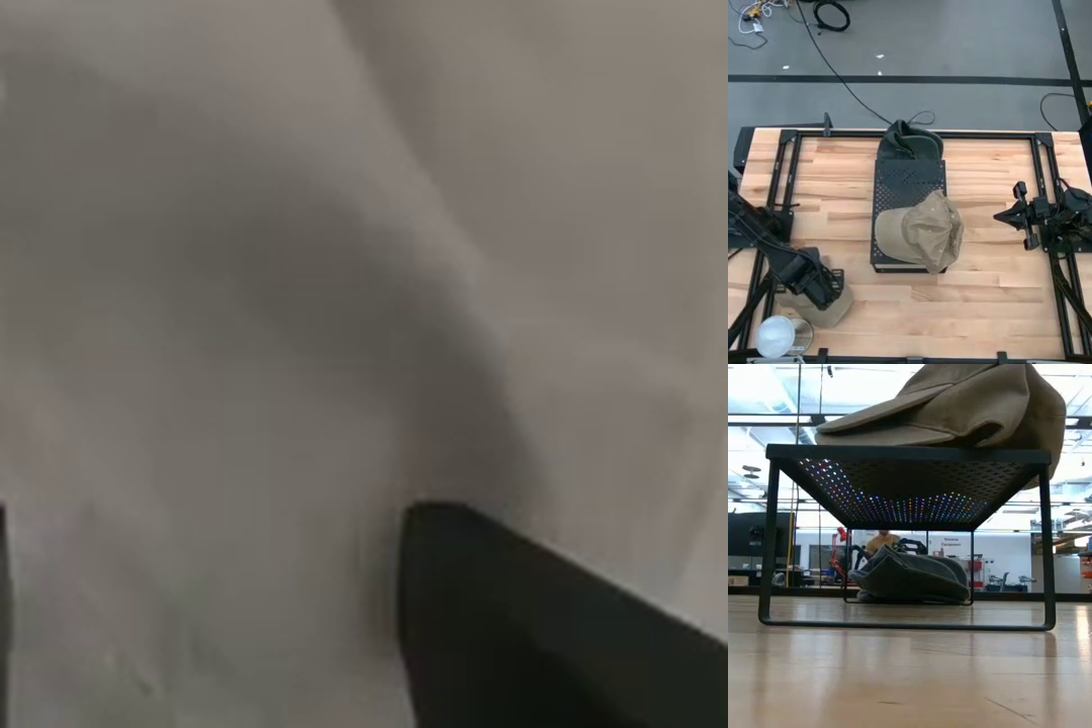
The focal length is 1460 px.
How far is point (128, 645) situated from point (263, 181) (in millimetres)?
42

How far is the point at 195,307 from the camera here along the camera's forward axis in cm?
11.9

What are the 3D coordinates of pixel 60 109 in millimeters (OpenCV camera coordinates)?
(-24, -20, 114)

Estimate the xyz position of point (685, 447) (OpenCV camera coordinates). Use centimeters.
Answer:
(2.7, 0.7, 13.3)

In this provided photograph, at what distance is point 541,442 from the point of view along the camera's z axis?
12.5cm

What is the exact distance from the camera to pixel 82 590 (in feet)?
0.410

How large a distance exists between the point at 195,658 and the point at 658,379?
4.6cm

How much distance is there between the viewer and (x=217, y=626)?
0.415ft

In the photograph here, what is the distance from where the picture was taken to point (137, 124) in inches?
4.47

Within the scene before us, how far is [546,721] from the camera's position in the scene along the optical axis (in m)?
0.083

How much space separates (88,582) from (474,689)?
0.044 m

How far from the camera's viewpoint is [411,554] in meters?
0.104

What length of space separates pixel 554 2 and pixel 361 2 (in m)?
0.016

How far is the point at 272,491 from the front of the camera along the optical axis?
0.406ft

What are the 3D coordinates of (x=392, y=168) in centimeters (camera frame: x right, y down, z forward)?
(0.2, -1.6, 11.7)

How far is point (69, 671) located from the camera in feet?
0.414

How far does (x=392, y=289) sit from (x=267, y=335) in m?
0.011
